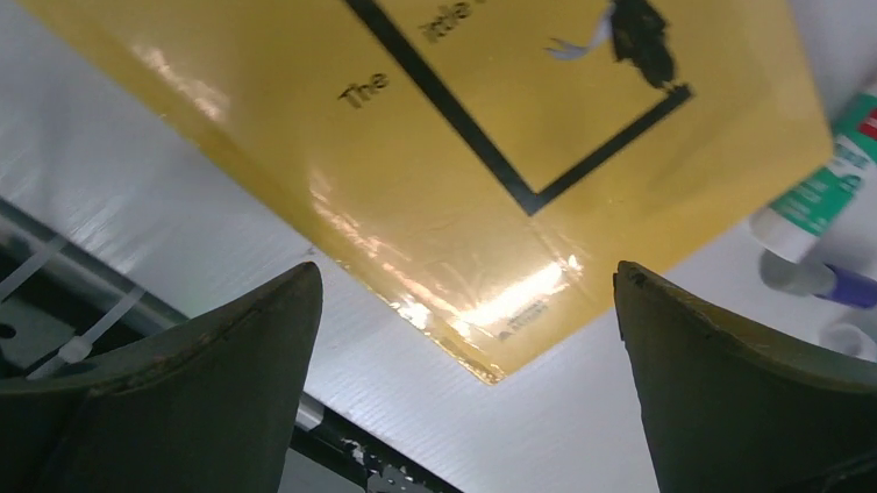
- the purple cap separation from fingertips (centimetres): 17.3
